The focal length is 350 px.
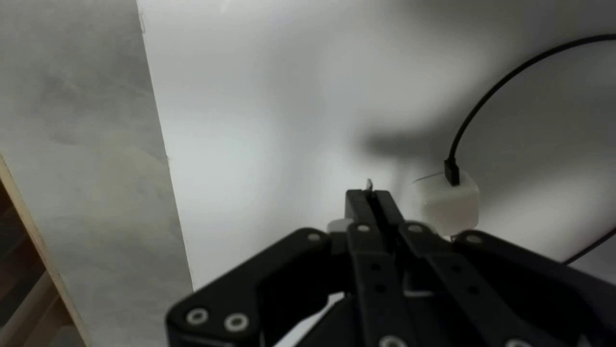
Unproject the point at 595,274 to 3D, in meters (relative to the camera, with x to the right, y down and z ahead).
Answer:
(0.296, 0.103, 0.366)

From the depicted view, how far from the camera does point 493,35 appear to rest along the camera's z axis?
21.4 centimetres

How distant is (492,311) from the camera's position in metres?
0.079

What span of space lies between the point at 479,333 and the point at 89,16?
0.225 metres

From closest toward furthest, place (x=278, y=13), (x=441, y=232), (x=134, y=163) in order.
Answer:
1. (x=278, y=13)
2. (x=134, y=163)
3. (x=441, y=232)

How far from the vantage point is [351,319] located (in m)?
0.086

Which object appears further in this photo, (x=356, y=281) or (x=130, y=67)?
(x=130, y=67)

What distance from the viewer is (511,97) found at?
0.240 metres

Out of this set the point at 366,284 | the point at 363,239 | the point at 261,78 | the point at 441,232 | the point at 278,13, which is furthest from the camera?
the point at 441,232

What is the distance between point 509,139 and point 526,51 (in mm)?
65

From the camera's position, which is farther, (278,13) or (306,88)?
(306,88)

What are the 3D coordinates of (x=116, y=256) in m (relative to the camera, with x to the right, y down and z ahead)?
(-0.158, 0.066, 0.290)

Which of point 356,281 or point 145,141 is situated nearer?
point 356,281

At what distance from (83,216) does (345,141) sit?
0.662 feet

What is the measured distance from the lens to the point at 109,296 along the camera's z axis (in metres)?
0.318

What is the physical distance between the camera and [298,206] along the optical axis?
0.279 m

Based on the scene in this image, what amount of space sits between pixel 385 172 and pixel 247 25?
14.2cm

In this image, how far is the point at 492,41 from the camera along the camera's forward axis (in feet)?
0.707

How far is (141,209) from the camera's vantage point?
0.869 feet

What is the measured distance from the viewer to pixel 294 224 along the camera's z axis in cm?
29.0

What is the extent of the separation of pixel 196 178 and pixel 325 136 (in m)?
0.097

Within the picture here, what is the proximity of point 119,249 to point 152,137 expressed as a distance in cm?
11.3

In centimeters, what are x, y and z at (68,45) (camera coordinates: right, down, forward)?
(-13.3, -7.3, 19.6)
